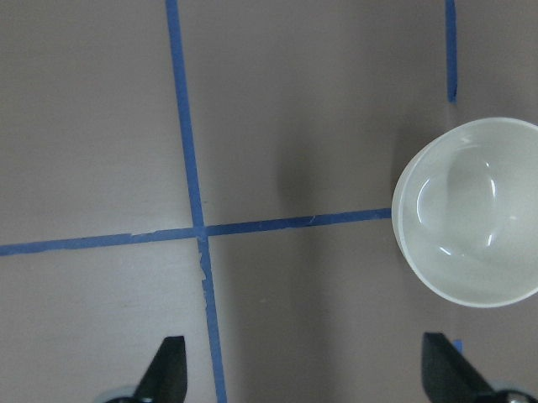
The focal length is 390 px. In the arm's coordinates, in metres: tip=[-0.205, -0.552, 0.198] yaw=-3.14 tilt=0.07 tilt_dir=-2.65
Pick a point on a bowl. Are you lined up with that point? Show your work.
Bowl: at (466, 197)
Going straight down, the gripper lands at: (271, 247)
Gap right in the picture ≈ 0.186 m
Gap up in the picture ≈ 0.043 m
Picture right, in the arm's axes = (cos(yaw), sin(yaw)) = (cos(-3.14), sin(-3.14)) = (-1.000, -0.002)
Picture up, in the arm's axes = (-sin(yaw), cos(yaw)) = (0.002, -1.000)
Move = gap right × picture right + gap up × picture up = 0.186 × (-1.000, -0.002) + 0.043 × (0.002, -1.000) = (-0.186, -0.043) m
New position = tip + move = (-0.205, -0.552) + (-0.186, -0.043) = (-0.391, -0.595) m
Length of the move = √((-0.186)² + (-0.043)²) = 0.191 m
Lined up (within 0.02 m)? 0.191 ≥ 0.02, so no
